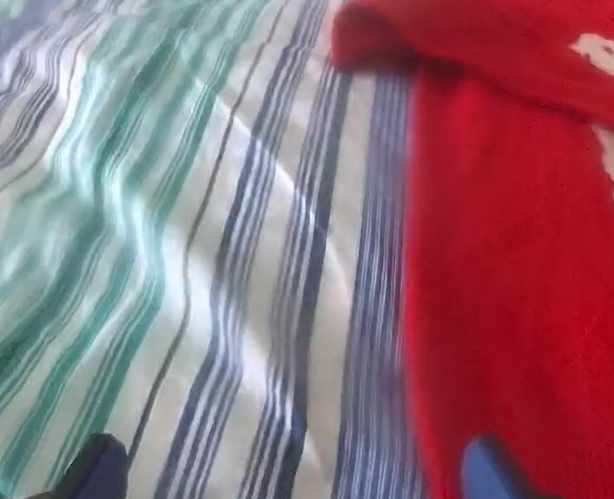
Depth estimate for pixel (588,208), please. Give it in centimetres.
=> Roughly 25.0 centimeters.
If you stretched a string from pixel (588,208) straight to pixel (6,135), how long would it be? Give it in centimetres.
=> Roughly 32.8 centimeters.
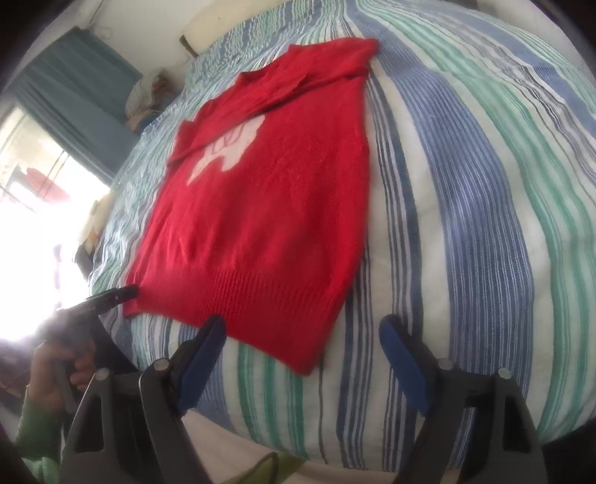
Depth estimate for pixel (149,145), please. Give it in centimetres.
=> Roughly 71.6 centimeters.
If you stretched a string from pixel (162,273) straight to pixel (295,280), how long would it be? Give it in centimetres.
=> Roughly 16.8 centimeters.
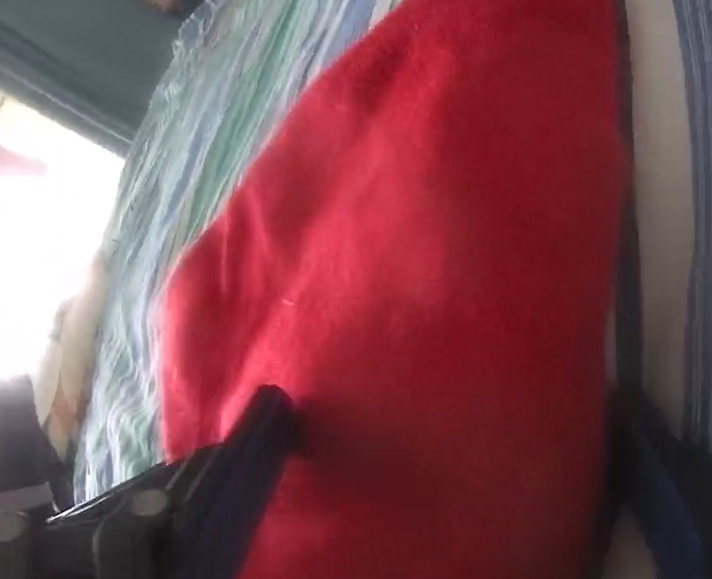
Depth estimate for pixel (312,337), please. Give it in centimetres.
=> Roughly 11.4 centimeters.
If you stretched a string from pixel (640,80) straight to pixel (340,308), how long would it be? Give it in centimetres.
=> Roughly 8.3 centimeters.
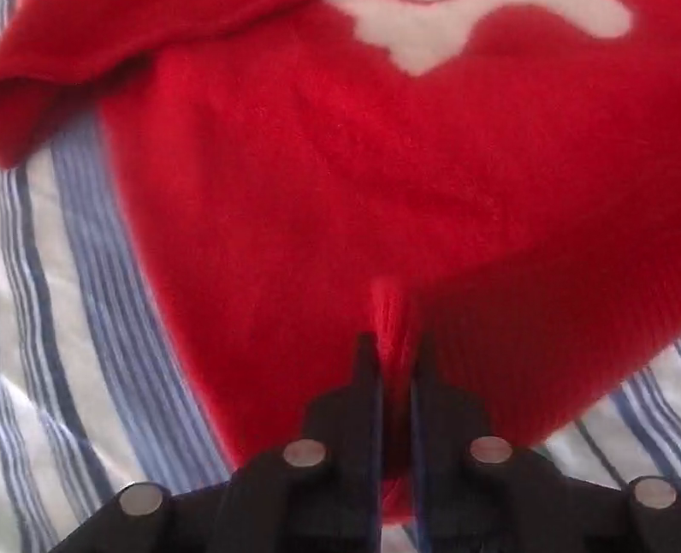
Depth estimate for pixel (180,225), please. Give it in centimetres.
=> Roughly 17.9 centimeters.
If you stretched a string from pixel (180,225) straight to pixel (44,312), how long would it be? Give it in centimetres.
=> Roughly 6.5 centimeters.
